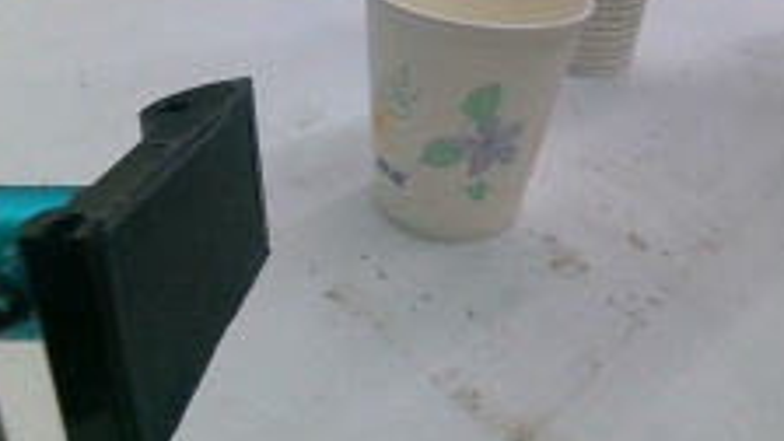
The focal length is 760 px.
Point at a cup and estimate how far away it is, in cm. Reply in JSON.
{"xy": [467, 113], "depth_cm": 22.5}
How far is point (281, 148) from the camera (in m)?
0.289
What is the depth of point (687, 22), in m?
0.481
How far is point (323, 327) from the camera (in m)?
0.213
